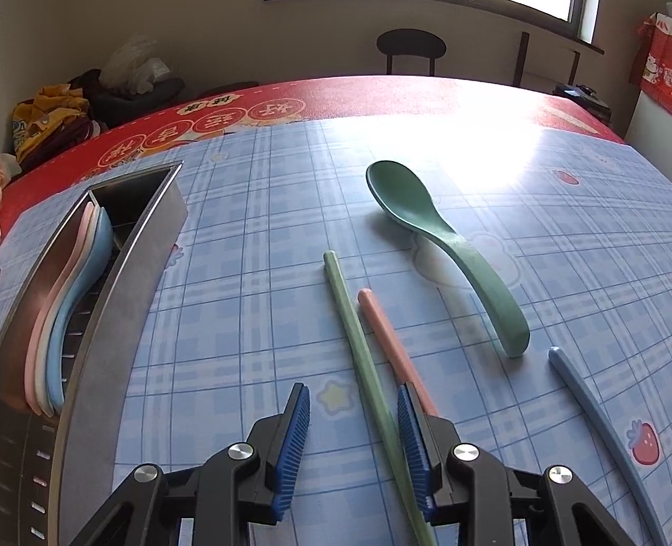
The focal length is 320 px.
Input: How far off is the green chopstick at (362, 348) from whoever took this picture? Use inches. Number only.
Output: 5.4
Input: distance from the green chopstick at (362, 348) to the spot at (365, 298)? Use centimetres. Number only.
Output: 2.7
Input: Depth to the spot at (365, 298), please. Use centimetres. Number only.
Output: 15.4
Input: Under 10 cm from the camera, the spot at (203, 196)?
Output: nope
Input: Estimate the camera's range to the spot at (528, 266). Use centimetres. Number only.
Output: 17.3
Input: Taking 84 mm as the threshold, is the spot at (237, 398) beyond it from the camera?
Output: yep
